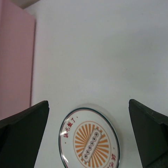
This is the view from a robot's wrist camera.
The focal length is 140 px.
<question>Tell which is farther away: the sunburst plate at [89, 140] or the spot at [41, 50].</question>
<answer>spot at [41, 50]</answer>
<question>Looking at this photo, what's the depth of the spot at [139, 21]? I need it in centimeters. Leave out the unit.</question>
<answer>29</answer>
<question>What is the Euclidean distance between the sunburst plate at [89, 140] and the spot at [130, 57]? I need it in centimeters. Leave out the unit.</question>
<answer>21</answer>
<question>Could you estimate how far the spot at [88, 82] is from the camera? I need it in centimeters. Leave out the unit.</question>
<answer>36</answer>
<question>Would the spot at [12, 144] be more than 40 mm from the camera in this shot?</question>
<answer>Yes.</answer>
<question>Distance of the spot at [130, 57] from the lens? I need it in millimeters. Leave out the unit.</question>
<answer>292</answer>
